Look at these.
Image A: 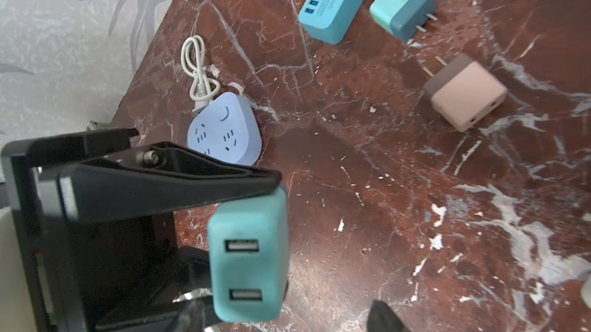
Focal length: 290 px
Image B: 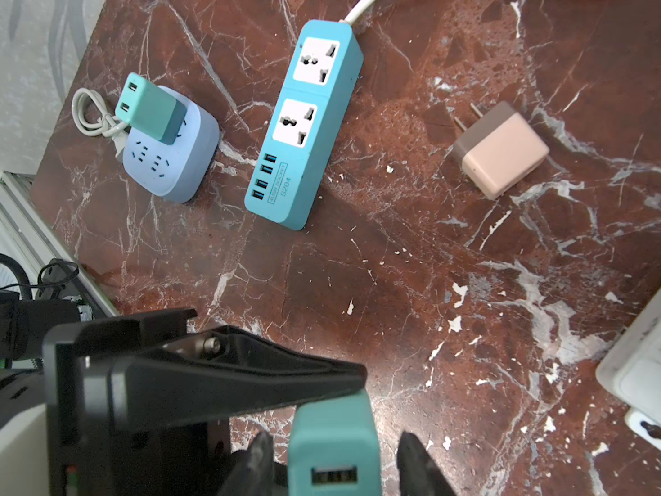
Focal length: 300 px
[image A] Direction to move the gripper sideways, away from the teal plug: left.
